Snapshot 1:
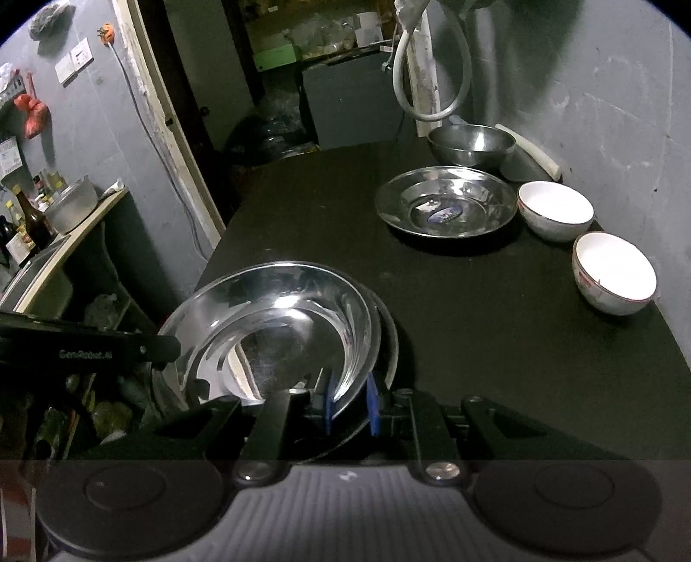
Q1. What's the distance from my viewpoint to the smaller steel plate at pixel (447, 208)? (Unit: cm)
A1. Approximately 36.4 centimetres.

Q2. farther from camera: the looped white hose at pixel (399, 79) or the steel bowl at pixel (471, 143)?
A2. The looped white hose, it's more distant.

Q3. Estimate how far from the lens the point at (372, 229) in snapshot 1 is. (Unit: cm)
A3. It's about 36.4 centimetres away.

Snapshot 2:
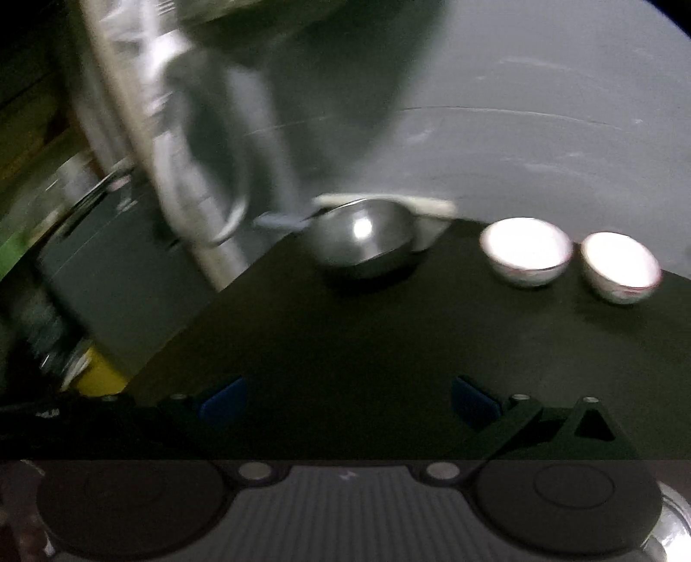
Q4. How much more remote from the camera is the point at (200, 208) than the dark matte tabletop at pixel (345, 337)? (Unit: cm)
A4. Just about 30.3 centimetres.

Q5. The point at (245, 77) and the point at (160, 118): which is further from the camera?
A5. Farther: the point at (245, 77)

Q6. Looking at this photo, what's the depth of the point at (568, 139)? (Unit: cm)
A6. It's about 24.4 centimetres away.

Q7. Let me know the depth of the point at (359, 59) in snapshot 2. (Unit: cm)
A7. I'd estimate 31.4 centimetres.

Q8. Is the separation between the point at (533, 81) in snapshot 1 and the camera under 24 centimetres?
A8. no

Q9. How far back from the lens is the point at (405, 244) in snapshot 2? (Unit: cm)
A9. That's 31.2 centimetres.

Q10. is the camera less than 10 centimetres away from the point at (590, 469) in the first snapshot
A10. yes

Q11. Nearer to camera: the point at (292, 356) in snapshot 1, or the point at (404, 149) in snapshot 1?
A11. Pretty sure it's the point at (292, 356) in snapshot 1.

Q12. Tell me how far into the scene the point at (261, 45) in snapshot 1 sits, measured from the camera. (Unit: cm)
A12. Roughly 148.3 centimetres from the viewpoint.

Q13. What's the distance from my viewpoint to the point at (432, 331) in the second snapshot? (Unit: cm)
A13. About 27.2 centimetres.

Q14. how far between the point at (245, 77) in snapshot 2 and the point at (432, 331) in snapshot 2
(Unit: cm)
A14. Estimated: 49.5 centimetres.

